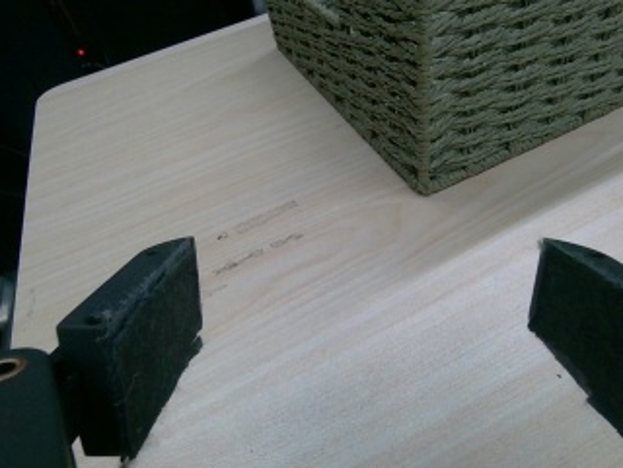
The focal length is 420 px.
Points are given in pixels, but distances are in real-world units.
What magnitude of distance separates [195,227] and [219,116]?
0.404 feet

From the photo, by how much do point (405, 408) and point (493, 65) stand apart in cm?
16.6

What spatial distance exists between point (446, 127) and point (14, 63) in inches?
49.76

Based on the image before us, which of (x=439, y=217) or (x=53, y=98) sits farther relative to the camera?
(x=53, y=98)

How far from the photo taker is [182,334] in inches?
3.53

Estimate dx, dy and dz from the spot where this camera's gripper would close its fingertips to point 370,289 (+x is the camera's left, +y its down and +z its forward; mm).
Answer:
(-15, 20, 95)

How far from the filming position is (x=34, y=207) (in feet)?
1.021

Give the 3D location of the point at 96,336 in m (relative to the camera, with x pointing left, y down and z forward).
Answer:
(0.033, 0.016, 0.066)

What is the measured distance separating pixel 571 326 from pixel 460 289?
116 millimetres

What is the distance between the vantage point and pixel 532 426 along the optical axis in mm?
153

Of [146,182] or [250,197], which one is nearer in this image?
[250,197]

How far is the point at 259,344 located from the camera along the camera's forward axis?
20.0 cm

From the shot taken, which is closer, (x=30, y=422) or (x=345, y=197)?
(x=30, y=422)

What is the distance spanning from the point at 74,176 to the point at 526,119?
1.040 feet

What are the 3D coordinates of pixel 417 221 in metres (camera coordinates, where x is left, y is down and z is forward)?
(-0.059, -0.007, 0.231)

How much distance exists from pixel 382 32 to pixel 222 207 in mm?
139

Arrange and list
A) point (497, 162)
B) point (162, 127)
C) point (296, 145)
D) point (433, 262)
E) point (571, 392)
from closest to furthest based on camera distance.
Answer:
point (571, 392) < point (433, 262) < point (497, 162) < point (296, 145) < point (162, 127)

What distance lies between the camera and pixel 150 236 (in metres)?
0.266

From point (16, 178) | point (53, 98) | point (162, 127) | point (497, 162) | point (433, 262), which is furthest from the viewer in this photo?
point (16, 178)

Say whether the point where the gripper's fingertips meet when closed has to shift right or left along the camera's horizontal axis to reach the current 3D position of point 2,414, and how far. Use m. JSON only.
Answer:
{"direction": "left", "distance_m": 0.054}

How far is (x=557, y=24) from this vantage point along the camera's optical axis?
0.205 meters

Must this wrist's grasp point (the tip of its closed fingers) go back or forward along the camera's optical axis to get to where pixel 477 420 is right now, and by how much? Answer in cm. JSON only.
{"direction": "forward", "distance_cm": 4.6}

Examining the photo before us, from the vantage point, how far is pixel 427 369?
6.92 inches

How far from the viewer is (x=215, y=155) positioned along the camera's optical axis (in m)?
0.311

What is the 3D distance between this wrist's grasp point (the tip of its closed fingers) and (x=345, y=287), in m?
0.101

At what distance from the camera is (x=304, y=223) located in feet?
0.811

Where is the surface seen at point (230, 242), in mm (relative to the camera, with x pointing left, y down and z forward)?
(47, 5, 249)
